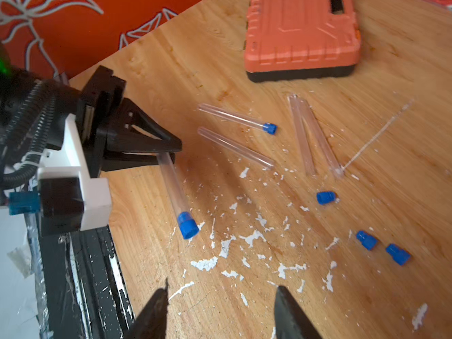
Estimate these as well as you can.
Give me the side offset to the orange case at column 302, row 42, measured from the fingertips. Report lengths in millimetres. Positive means right.
133
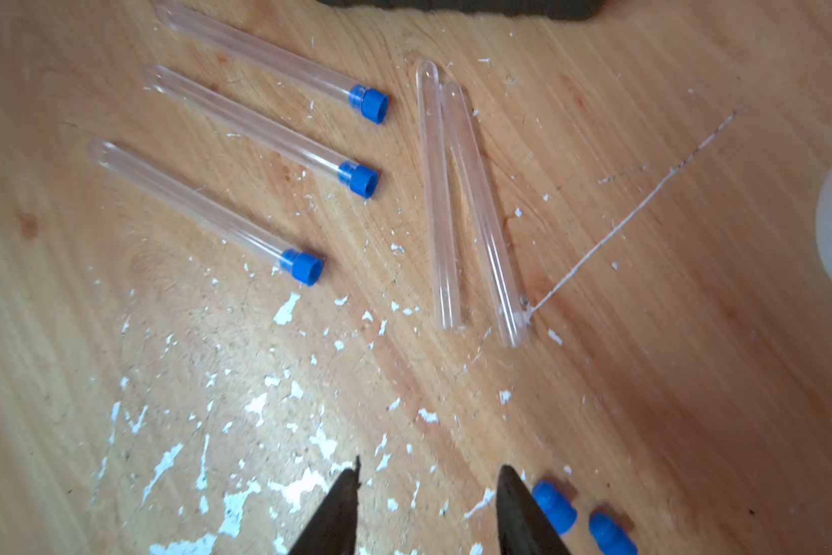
Give me the side offset to the blue stopper at column 617, row 547, measured from the fingertips. Report lengths in millimetres. Positive means right.
96
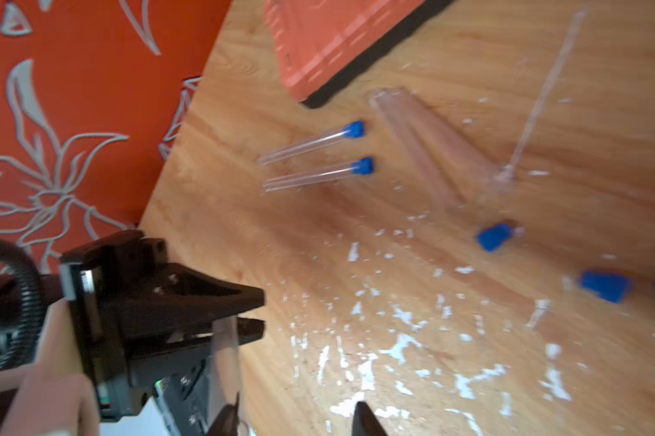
Give me the side offset to the test tube at column 352, row 130, measured from the fingertips. Report lengths in millimetres. Positive means right.
59
